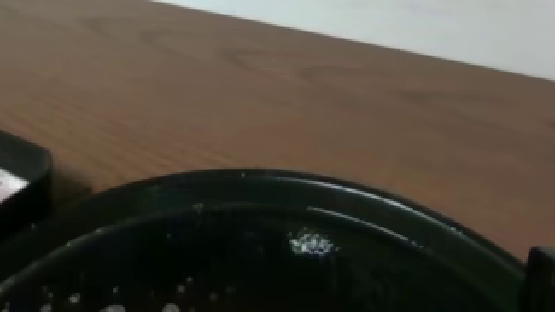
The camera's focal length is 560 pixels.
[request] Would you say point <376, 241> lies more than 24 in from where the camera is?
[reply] No
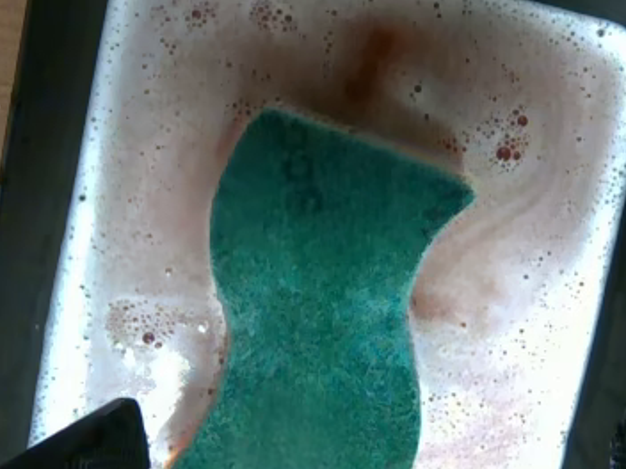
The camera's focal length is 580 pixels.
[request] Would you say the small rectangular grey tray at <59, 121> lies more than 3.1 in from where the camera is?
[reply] Yes
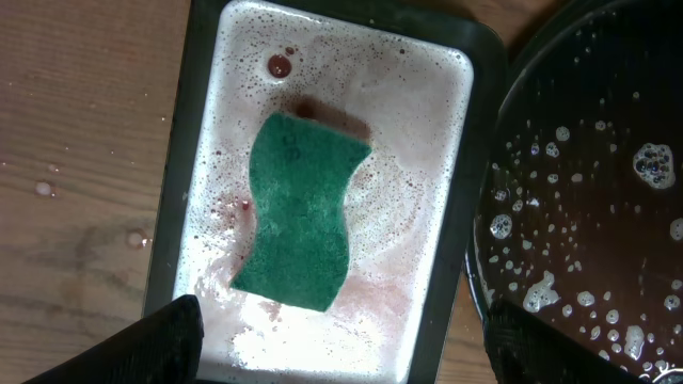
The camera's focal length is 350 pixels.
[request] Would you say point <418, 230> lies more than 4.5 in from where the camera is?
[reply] Yes
